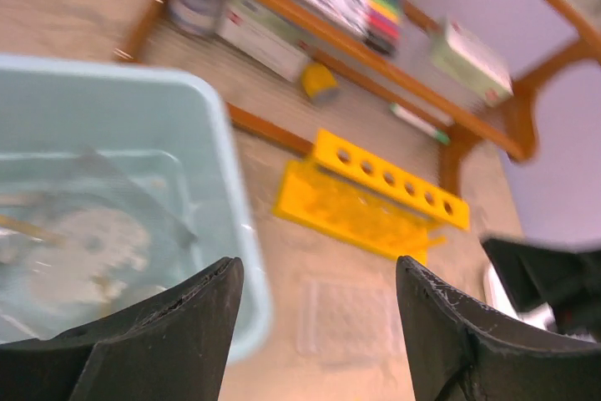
finger-to-yellow holed rack at (327, 200) gap: 0.32 metres
side offset from the gripper to the teal bin at (59, 106): 0.19 metres left
forward gap from the jaw tips along the tool axis to the teal bin at (59, 106): 0.14 metres
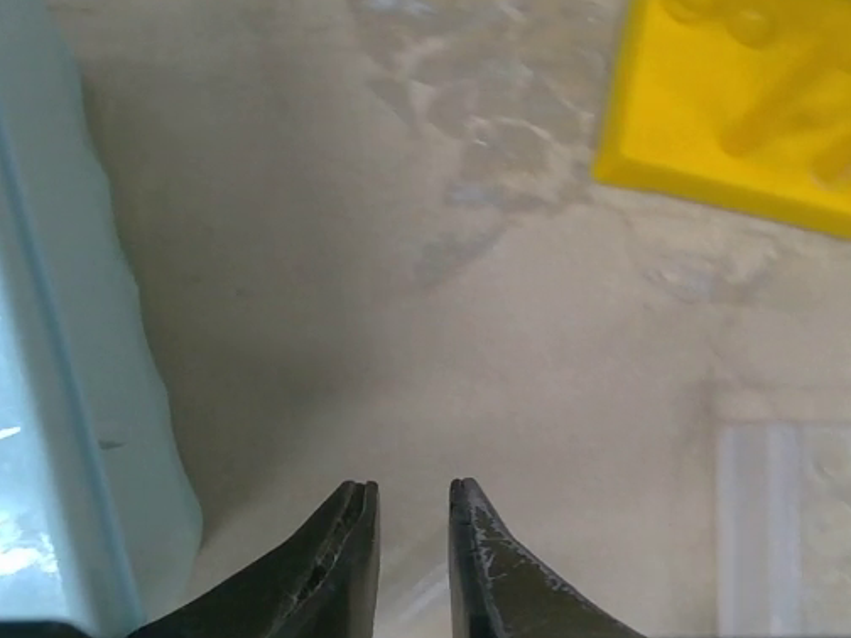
finger-to-yellow holed rack at (840, 113) gap: 0.19 metres
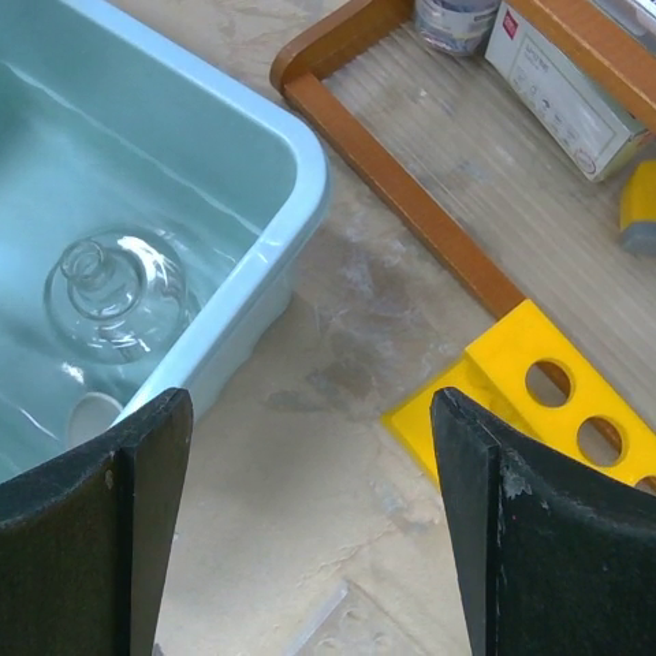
finger-to-white box at (597, 133) gap: 0.27 metres
